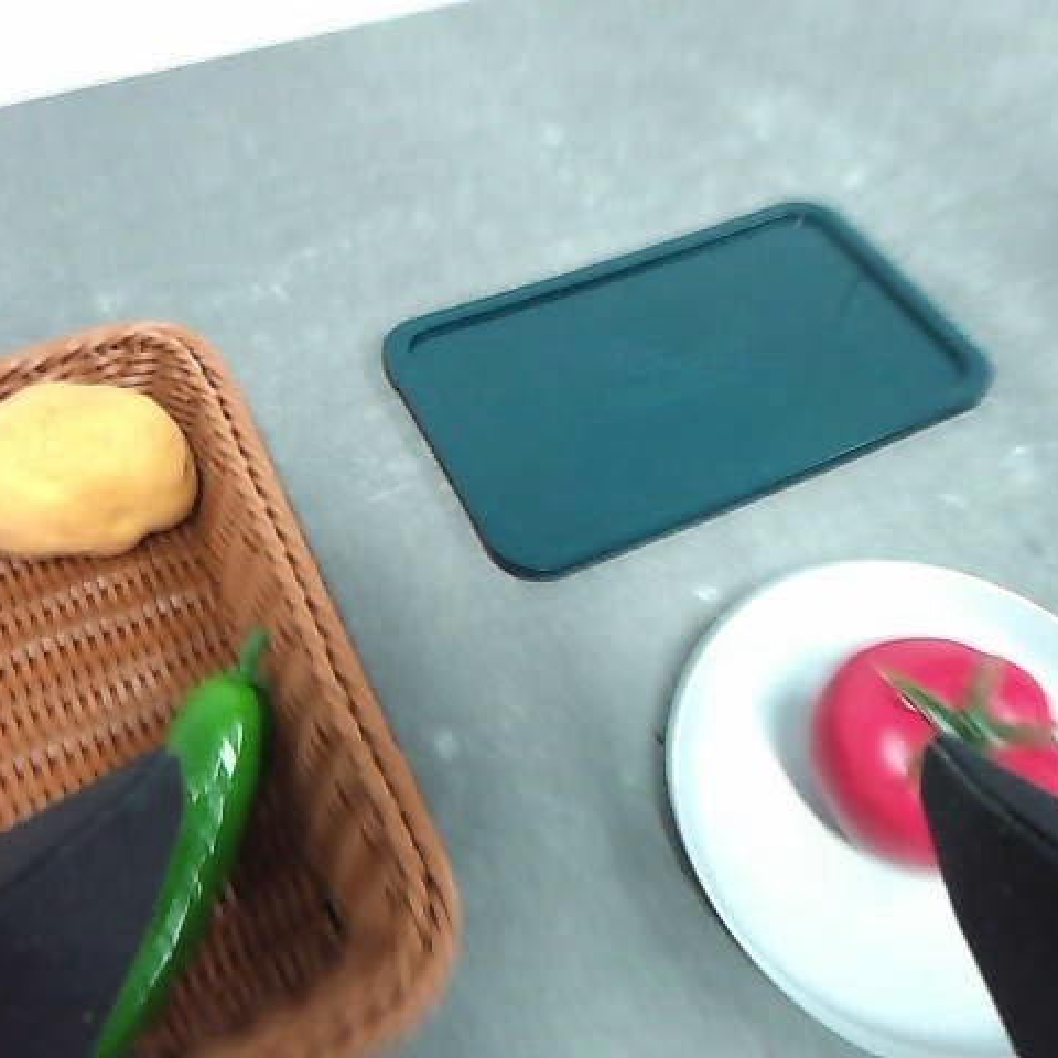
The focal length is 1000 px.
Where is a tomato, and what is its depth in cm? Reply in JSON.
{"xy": [900, 693], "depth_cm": 34.4}
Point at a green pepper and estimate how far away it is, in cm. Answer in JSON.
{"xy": [219, 728], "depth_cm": 32.4}
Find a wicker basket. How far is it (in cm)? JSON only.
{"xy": [3, 682], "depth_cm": 37.1}
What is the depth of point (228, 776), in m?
0.319
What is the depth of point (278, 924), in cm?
32.5
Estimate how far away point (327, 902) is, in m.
0.326
